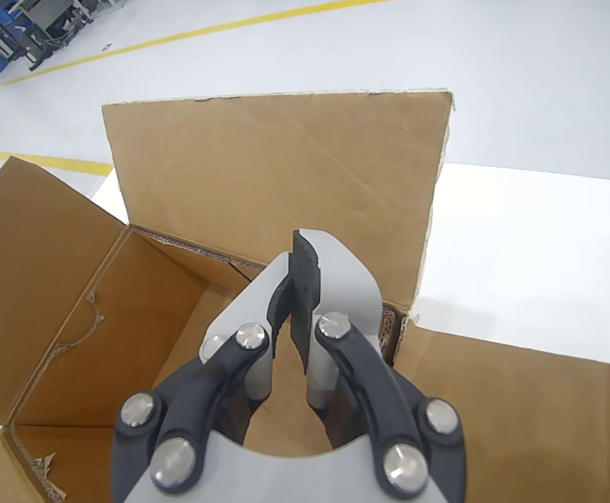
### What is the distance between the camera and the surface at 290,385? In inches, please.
13.6 in

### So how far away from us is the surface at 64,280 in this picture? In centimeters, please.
28.1 cm

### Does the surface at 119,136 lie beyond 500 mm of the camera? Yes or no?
no

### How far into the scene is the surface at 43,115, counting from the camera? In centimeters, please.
288.8 cm

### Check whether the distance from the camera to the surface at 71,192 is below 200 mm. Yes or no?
no

